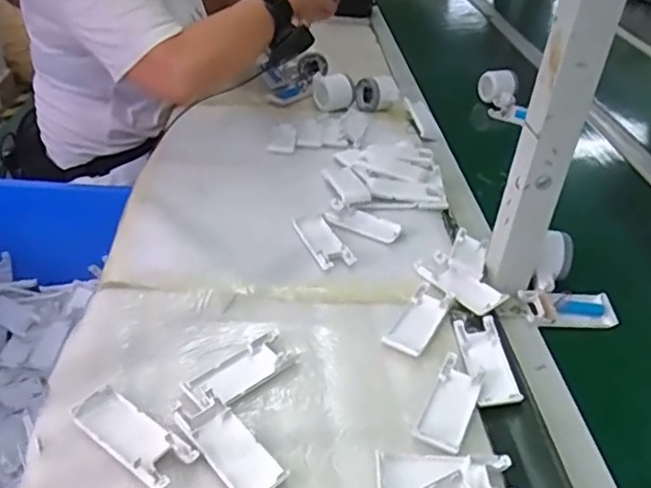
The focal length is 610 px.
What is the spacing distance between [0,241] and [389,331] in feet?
2.053

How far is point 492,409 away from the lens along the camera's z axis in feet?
1.734

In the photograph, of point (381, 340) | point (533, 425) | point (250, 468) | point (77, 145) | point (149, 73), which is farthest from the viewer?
point (77, 145)

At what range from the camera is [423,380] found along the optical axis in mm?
544

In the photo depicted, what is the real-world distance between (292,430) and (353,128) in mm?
588

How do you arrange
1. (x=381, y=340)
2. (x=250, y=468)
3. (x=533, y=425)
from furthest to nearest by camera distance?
(x=381, y=340) → (x=533, y=425) → (x=250, y=468)

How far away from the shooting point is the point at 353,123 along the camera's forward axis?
38.66 inches

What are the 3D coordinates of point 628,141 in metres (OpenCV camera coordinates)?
(0.425, -0.144, 0.852)

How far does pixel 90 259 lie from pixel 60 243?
0.049 m

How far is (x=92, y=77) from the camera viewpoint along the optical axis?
91.2 centimetres

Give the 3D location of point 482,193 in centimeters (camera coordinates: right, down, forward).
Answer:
(22.2, -7.2, 86.1)

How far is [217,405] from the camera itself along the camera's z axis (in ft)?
1.615

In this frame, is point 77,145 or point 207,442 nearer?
point 207,442

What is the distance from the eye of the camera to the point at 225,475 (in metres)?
0.445

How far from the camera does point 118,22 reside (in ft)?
2.551

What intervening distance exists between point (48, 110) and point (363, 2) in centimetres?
88.4

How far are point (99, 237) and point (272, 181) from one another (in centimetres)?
29.5

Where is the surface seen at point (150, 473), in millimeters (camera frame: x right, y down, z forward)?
(-127, 167, 440)

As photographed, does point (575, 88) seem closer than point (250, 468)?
No

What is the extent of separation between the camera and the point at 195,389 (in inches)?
19.99

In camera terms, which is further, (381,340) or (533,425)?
(381,340)

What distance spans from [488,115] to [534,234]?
0.579m

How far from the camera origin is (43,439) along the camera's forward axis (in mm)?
460
